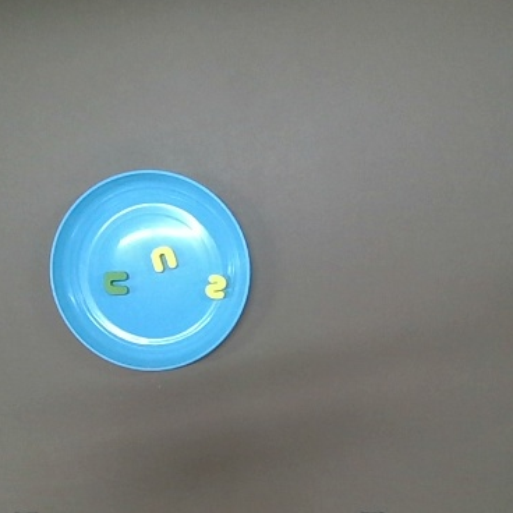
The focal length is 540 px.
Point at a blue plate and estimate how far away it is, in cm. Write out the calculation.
Pixel: (149, 251)
Edge pixels: (150, 170), (150, 370)
Apparent span = 370 - 170 = 200 px
Real span ≈ 19.8 cm
Distance from the camera = focal length * real span / apparent span = 540 * 19.8 / 200 = 53.5 cm
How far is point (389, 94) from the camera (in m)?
0.540
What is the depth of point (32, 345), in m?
0.562
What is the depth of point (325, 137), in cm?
54.4
